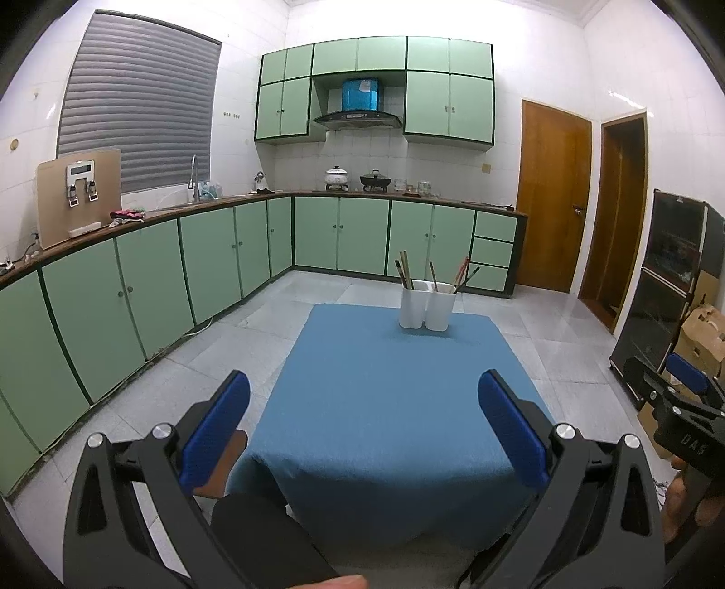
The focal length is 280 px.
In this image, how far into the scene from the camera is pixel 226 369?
128.4 centimetres

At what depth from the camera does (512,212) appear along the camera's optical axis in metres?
2.039

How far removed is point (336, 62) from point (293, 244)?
1.895 m

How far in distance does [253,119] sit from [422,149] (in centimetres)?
179.6

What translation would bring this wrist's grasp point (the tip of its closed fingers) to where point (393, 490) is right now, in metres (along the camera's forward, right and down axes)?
(0.231, 0.047, 0.272)

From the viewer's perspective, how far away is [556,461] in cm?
6.1

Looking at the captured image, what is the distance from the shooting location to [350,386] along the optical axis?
556 mm

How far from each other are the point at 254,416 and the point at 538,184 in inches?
121.74

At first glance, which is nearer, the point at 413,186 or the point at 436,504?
the point at 436,504

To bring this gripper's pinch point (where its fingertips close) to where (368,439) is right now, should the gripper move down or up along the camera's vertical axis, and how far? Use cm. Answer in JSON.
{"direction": "down", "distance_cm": 20.7}

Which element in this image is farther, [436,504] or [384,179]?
[384,179]

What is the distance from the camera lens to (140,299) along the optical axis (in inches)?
42.42

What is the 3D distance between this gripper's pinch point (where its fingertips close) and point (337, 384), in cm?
45.5

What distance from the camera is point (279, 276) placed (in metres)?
2.571

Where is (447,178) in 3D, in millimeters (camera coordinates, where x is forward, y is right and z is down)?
(2553, 847, -1201)

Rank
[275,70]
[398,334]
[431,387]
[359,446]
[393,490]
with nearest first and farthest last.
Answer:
[393,490], [359,446], [431,387], [398,334], [275,70]

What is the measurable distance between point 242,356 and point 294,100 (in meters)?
2.382

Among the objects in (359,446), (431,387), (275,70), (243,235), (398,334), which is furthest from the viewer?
(275,70)

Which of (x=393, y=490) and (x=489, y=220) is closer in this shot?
(x=393, y=490)

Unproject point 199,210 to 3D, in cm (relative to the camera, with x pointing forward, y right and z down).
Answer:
(139.7, -98.6, -51.7)

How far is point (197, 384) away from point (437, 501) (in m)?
1.234

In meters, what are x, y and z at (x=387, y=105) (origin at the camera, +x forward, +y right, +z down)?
(2.387, 0.243, -1.985)

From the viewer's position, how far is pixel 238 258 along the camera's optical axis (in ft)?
6.110

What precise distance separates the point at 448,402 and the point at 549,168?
9.484 feet

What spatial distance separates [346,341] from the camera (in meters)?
0.706

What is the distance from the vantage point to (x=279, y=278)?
8.315ft

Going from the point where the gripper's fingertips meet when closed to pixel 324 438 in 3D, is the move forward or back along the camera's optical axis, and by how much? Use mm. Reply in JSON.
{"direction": "forward", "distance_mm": 294}
